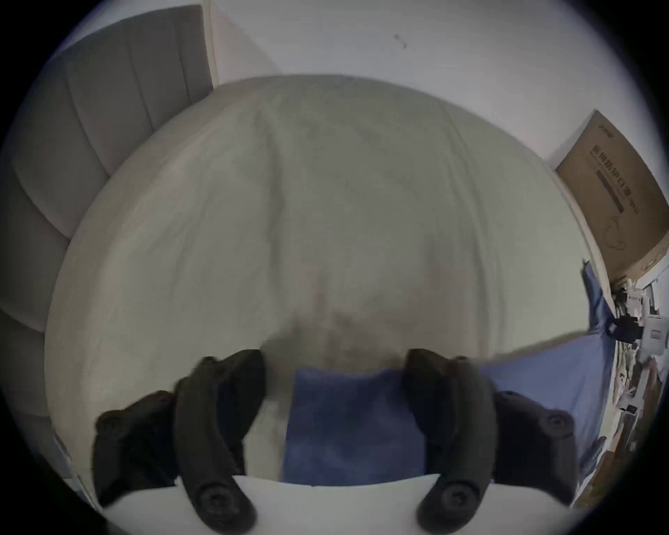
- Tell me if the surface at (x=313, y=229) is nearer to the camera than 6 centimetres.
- no
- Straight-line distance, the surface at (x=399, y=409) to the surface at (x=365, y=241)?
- That's roughly 11.5 centimetres.
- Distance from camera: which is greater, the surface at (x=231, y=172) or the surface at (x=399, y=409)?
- Looks like the surface at (x=231, y=172).
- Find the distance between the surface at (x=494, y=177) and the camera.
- Depth: 22.0 centimetres.
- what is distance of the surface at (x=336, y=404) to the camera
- Approximately 9.7 centimetres.
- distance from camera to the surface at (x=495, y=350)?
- About 11.0 centimetres.
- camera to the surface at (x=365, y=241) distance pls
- I'd estimate 14.0 centimetres.
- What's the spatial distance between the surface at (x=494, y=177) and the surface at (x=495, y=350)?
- Best guess: 26.2 centimetres.
